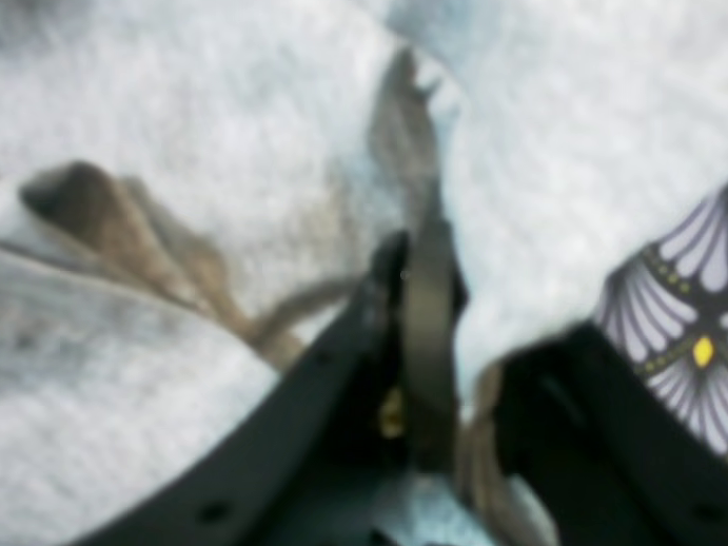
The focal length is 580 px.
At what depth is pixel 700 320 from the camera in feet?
0.358

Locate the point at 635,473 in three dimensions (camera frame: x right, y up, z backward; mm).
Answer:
(29, -22, -58)

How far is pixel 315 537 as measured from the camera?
68mm

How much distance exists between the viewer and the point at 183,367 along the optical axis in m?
0.110

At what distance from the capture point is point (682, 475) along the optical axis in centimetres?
5.7

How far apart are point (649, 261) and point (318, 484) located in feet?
0.259

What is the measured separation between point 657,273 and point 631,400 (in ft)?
0.161

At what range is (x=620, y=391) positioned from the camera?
0.071 meters

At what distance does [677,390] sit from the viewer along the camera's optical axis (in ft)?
0.374

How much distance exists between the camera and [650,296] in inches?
4.33

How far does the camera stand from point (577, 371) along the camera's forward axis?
2.96 inches

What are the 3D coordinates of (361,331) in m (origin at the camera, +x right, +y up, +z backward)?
(0.000, -0.009, -0.090)

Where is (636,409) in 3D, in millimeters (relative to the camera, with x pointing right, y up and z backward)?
(35, -17, -68)

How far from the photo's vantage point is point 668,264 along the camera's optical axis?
107 millimetres
